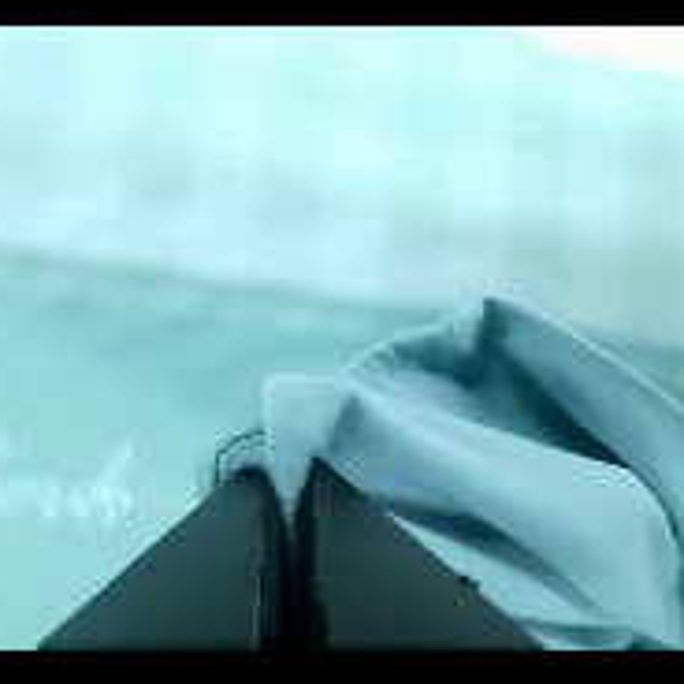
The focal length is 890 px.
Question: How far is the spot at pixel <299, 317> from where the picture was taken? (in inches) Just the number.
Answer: 19.4

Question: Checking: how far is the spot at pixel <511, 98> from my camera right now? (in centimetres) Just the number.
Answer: 56.0

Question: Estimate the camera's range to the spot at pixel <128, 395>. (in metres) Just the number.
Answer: 0.460

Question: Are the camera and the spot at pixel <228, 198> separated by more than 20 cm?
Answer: Yes.

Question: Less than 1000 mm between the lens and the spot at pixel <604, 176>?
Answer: Yes.

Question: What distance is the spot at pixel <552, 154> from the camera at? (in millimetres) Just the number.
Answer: 555

